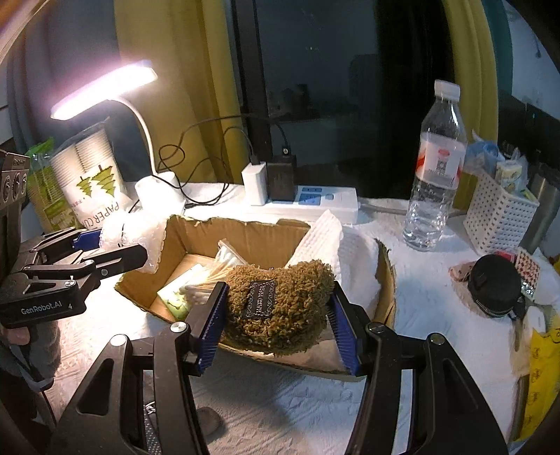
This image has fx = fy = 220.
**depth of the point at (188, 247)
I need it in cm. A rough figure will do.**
Approximately 29 cm.

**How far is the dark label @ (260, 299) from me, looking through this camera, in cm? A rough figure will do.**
Approximately 10 cm.

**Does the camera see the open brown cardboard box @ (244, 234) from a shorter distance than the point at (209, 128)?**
Yes.

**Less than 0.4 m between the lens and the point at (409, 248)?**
Yes.

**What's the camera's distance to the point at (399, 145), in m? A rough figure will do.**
Approximately 0.62 m.

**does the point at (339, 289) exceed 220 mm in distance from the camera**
No.

